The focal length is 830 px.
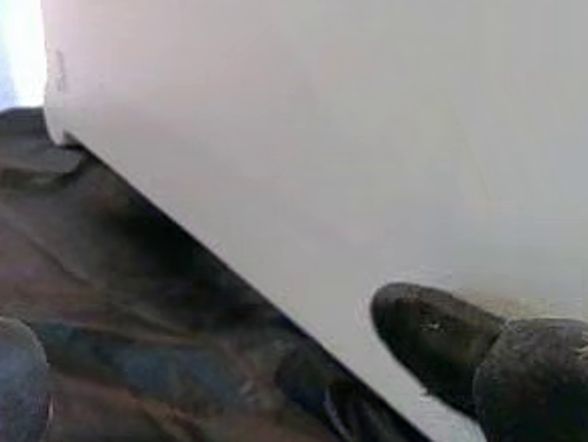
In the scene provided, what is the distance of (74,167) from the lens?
53.9 centimetres

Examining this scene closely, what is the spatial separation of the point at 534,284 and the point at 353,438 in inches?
3.97

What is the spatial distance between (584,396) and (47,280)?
0.364 metres

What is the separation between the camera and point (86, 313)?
37.9 cm

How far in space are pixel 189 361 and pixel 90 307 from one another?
71 millimetres

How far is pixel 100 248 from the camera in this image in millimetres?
444

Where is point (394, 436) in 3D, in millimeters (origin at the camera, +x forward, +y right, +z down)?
(288, 35, 76)

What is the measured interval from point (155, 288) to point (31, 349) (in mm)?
314

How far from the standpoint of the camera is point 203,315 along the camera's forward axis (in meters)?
0.380

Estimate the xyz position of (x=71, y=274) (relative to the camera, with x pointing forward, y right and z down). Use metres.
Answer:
(0.414, -0.114, 0.028)

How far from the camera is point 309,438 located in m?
0.301

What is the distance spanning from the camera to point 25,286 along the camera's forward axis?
0.404 metres

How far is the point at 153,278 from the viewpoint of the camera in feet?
1.362

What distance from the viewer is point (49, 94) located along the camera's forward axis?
22.23 inches

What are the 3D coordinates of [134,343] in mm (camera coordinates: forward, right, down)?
(355, -70, 54)

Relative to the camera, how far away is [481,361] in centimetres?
10.2
